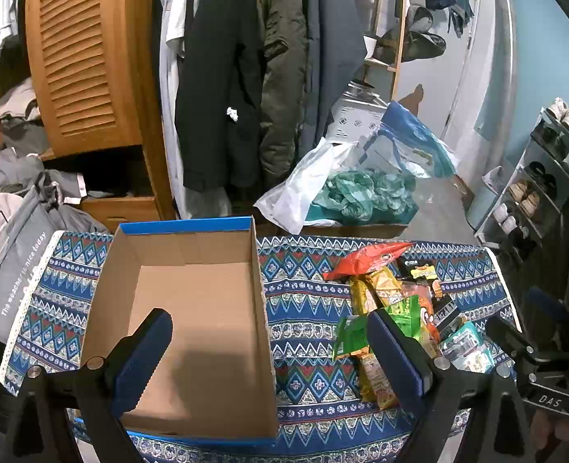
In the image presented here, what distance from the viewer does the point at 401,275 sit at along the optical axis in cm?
46.3

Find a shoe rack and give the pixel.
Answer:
[534, 185]

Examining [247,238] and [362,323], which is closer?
[362,323]

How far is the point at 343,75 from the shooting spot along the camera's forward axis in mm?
475

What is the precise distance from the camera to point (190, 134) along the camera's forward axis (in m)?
0.531

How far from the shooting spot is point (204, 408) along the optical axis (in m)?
0.264

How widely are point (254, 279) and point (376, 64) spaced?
0.741 meters

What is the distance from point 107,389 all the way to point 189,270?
0.384m

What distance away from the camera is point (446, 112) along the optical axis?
4.701 feet

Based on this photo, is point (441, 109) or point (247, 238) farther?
point (441, 109)

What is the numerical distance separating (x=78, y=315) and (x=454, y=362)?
63.9 centimetres

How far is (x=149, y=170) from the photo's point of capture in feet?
2.223

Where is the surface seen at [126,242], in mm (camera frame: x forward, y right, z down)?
(354, -260, 16)

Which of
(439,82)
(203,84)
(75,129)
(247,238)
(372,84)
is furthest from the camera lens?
(439,82)

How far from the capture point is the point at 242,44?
0.439 meters

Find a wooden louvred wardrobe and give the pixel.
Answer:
[82, 55]

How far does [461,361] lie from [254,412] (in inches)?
12.32

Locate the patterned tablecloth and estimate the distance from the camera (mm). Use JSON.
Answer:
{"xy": [310, 303], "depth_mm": 385}

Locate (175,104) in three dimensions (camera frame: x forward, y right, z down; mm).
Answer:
(520, -266, -319)

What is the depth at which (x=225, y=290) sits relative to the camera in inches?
15.75
